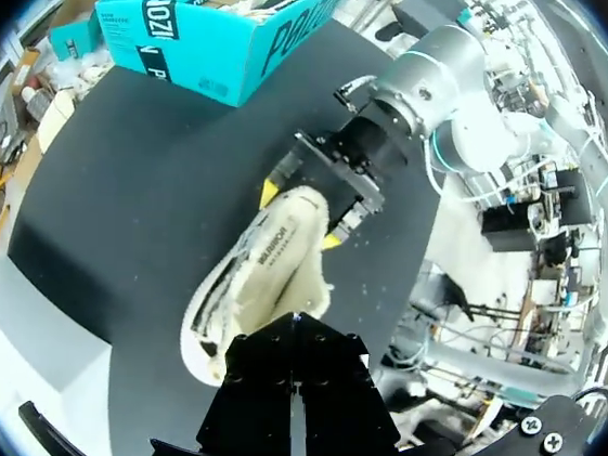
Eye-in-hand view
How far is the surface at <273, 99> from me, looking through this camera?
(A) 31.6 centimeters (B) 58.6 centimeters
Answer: (A)
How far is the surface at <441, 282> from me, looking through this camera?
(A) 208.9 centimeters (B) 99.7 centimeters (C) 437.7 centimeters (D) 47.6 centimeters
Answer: (B)
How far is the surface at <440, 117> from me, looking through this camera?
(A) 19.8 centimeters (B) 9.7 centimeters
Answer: (A)
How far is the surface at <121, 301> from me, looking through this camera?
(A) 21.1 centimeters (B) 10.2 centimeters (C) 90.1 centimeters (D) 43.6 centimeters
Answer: (A)
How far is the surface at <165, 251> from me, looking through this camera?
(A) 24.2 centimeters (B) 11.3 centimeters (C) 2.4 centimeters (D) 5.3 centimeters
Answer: (A)
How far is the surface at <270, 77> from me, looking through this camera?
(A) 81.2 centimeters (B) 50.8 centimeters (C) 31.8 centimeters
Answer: (C)
